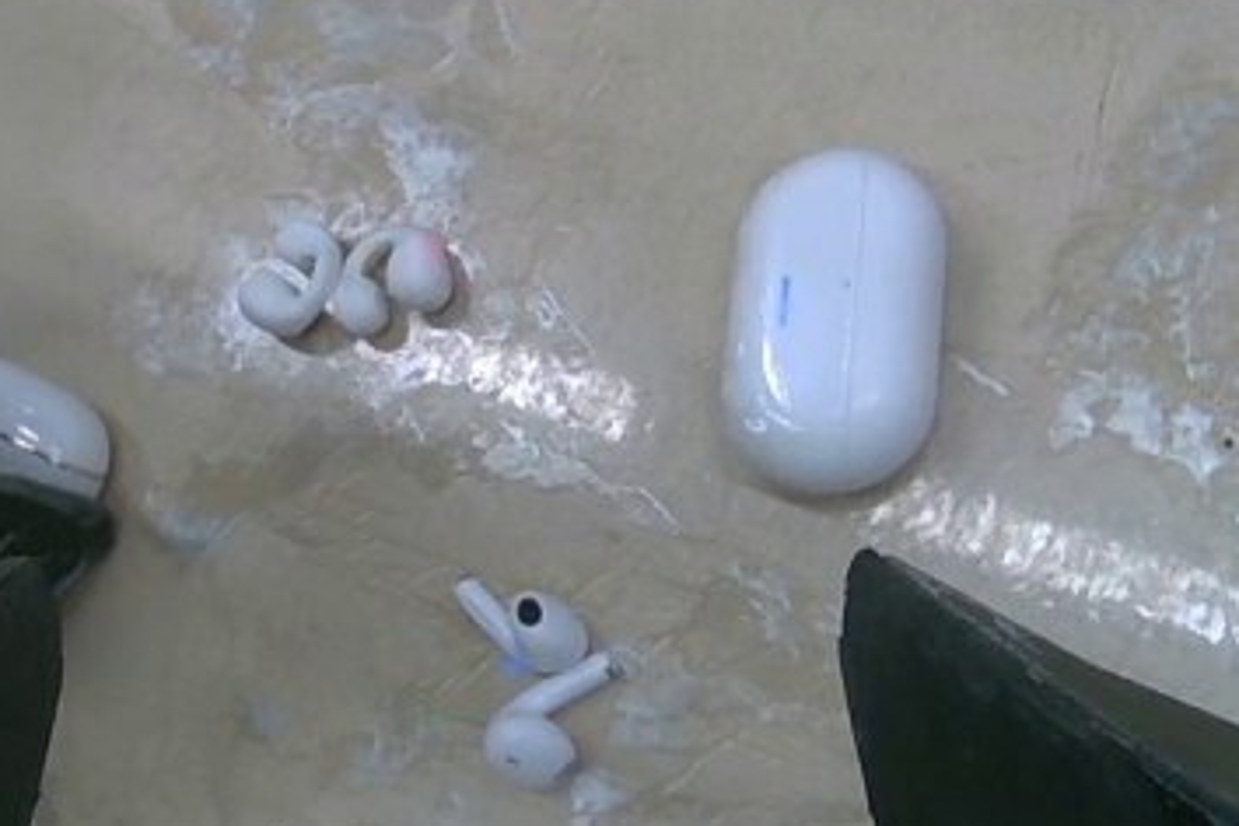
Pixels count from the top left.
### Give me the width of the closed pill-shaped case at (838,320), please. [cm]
approximately 4cm

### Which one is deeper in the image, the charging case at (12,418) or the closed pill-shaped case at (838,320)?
the charging case

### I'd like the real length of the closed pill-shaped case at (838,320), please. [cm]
approximately 7cm

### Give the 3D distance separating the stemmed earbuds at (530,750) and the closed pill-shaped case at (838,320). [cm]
approximately 10cm

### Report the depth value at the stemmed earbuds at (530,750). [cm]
approximately 27cm

